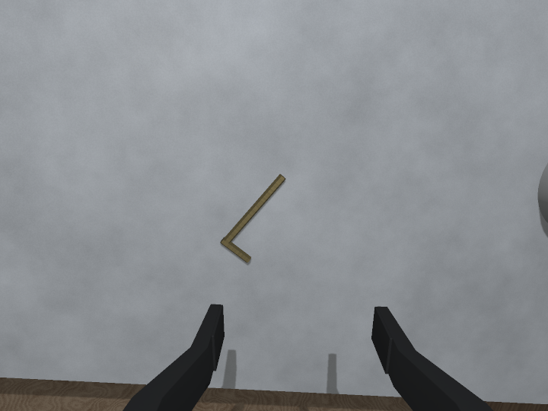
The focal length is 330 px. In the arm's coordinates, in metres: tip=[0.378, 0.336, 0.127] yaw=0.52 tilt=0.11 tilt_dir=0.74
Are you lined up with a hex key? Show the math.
Hex key: pixel (248, 217)
Where the gripper would land: (275, 240)
Gap right in the image ≈ -0.022 m
Gap up in the image ≈ 0.022 m
Image right, in the arm's axes = (cos(yaw), sin(yaw)) = (cos(0.52), sin(0.52)) = (0.868, 0.497)
Image up, in the arm's axes = (-sin(yaw), cos(yaw)) = (-0.497, 0.868)
Move = gap right * image right + gap up * image up = -0.022 * (0.868, 0.497) + 0.022 * (-0.497, 0.868) = (-0.030, 0.008) m
Goal = tip + move = (0.378, 0.336) + (-0.030, 0.008) = (0.348, 0.344) m
Length of the move = sqrt((-0.030)^2 + 0.008^2) = 0.031 m
Lined up (within 0.02 m)? 0.031 >= 0.02, so no
